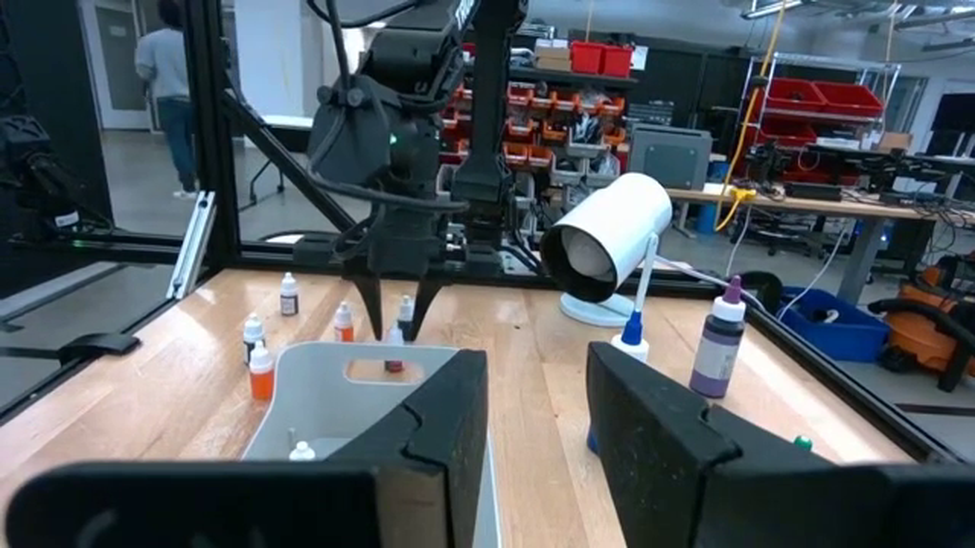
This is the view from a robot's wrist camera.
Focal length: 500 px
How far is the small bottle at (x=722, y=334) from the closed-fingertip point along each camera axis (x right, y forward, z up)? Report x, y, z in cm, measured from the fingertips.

(20.2, 34.1, -3.5)

